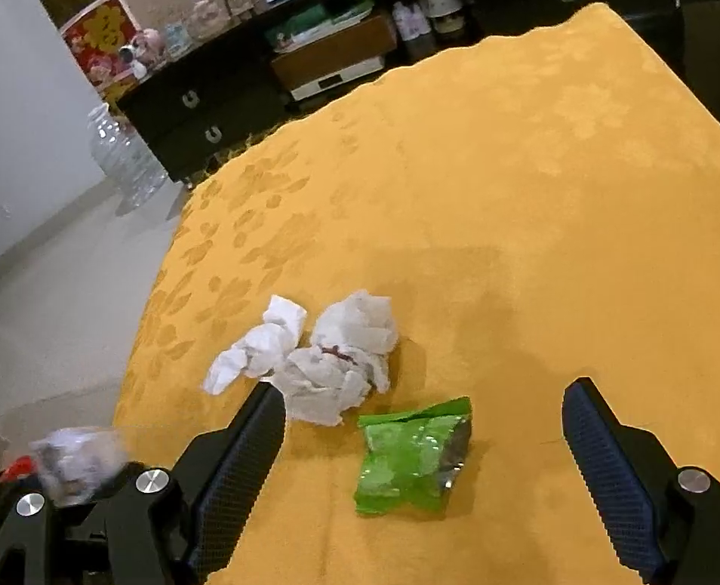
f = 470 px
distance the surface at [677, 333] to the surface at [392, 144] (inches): 12
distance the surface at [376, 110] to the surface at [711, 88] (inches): 14
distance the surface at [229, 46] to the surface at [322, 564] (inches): 52
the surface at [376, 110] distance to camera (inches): 19
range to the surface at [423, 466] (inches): 8
